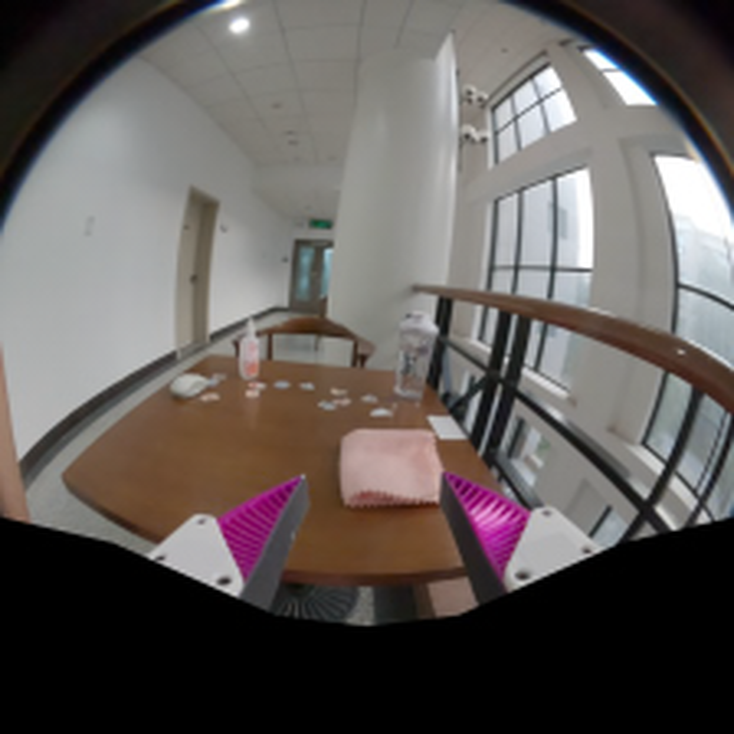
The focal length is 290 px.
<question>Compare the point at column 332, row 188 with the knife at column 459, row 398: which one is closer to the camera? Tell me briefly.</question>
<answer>This image doesn't seem to have a knife in it.</answer>
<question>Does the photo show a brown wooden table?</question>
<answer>Yes.</answer>
